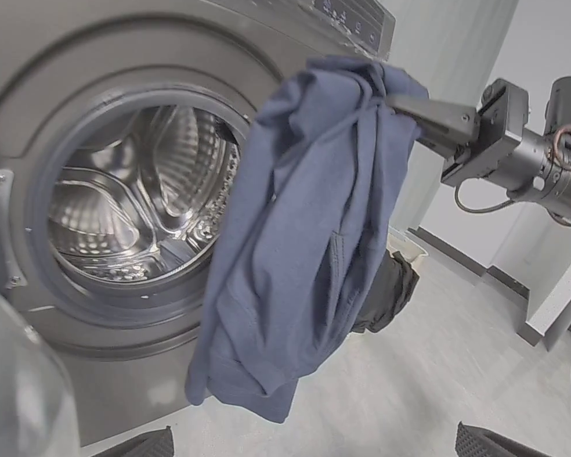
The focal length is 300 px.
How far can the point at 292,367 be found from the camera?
24.2 cm

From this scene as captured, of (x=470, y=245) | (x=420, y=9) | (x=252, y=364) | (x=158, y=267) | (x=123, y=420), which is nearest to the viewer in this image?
(x=252, y=364)

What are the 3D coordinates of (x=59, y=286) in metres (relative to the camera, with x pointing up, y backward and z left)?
(-0.059, -0.308, 0.270)

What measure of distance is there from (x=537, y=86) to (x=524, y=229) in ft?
3.79

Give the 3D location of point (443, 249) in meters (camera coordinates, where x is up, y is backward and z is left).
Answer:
(-0.156, -2.416, -1.365)

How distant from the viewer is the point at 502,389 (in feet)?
3.10

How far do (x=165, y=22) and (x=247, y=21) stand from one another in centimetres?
8.8

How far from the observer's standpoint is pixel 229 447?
53.3cm

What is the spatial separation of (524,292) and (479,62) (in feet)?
6.08

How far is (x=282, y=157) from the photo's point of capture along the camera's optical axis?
21.6 centimetres

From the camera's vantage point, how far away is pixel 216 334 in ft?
0.82

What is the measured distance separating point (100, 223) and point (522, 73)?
2.84 meters

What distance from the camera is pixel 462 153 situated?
0.22 m

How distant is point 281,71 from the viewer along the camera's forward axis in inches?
14.45

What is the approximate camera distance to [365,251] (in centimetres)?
22.7

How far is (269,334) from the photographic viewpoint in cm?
22.0

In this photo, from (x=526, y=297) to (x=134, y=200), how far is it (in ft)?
9.19

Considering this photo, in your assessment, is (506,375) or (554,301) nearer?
(506,375)

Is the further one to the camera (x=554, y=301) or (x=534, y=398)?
(x=554, y=301)

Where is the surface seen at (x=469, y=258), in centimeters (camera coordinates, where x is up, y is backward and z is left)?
(-21.0, -226.7, -154.4)

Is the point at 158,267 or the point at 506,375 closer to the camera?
the point at 158,267

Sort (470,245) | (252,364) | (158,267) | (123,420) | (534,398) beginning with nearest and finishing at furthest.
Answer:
(252,364) → (123,420) → (158,267) → (534,398) → (470,245)

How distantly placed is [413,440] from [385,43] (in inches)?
36.27
